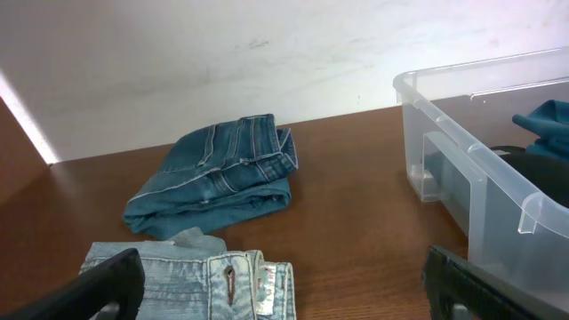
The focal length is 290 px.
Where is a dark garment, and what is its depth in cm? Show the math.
Location: (218, 185)
Endpoints: (127, 204), (295, 152)
Size in the image = √((295 - 127)² + (204 - 152)²) = 176 px
Real size ≈ 23.7 cm
Depth = focal length · real size / size in the image = 290 · 23.7 / 176 = 39.1 cm
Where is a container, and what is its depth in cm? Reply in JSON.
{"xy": [460, 99], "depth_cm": 36.2}
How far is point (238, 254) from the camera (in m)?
0.257
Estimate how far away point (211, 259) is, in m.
0.256
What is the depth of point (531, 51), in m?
0.571
